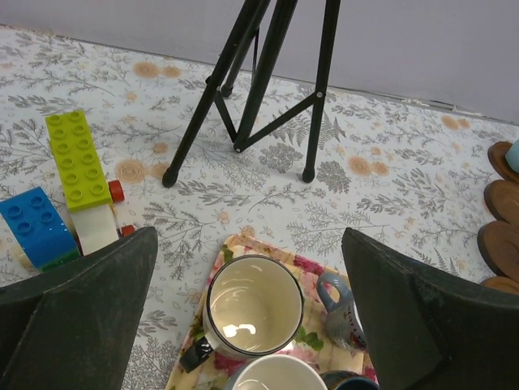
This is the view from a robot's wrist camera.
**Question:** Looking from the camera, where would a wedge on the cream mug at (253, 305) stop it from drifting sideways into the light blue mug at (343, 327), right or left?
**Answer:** right

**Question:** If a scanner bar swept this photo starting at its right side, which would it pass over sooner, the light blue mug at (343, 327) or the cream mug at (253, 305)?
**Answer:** the light blue mug

